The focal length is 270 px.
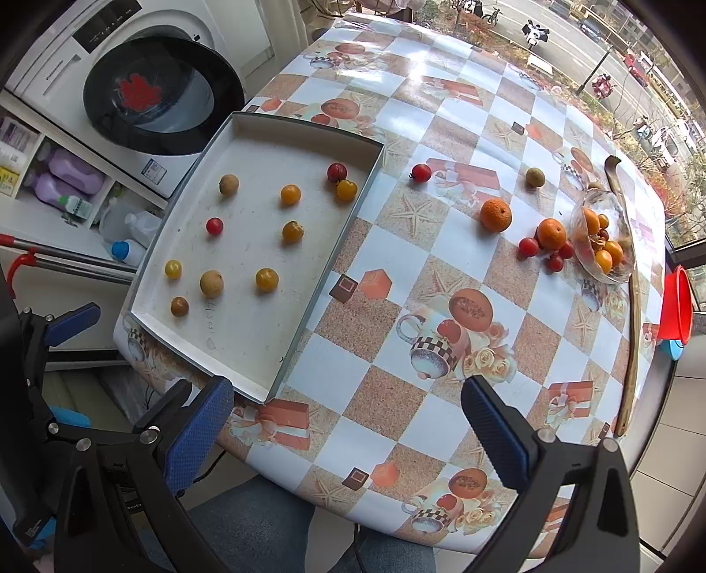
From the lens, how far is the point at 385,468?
251 millimetres

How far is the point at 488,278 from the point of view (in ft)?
0.871

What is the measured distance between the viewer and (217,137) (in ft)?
0.894

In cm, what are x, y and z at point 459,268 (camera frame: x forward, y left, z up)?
(26.9, -12.0, 3.5)

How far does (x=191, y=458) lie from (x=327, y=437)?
21.1 cm

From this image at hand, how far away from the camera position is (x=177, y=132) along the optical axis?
1.916ft

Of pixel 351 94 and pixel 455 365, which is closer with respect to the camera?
pixel 455 365

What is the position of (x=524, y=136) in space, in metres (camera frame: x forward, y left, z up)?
(0.278, -0.261, 0.240)

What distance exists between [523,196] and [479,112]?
145mm

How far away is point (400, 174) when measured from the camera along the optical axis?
28.3 centimetres

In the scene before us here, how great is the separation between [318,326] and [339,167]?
17.0cm

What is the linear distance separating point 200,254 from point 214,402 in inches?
9.67

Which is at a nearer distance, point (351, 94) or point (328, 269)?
point (328, 269)

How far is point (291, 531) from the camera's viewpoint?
0.928 ft

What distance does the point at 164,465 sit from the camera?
0.188 ft

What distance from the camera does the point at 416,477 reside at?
24.7 centimetres

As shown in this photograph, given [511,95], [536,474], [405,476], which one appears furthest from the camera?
[511,95]

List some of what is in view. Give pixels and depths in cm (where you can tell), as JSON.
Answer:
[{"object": "worktop", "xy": [397, 353], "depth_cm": 26.6}, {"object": "lone red tomato", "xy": [420, 172], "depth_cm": 26.5}, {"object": "glass bowl", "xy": [618, 207]}, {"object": "orange", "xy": [495, 215], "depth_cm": 24.4}, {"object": "greenish longan", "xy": [535, 177], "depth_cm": 25.4}]
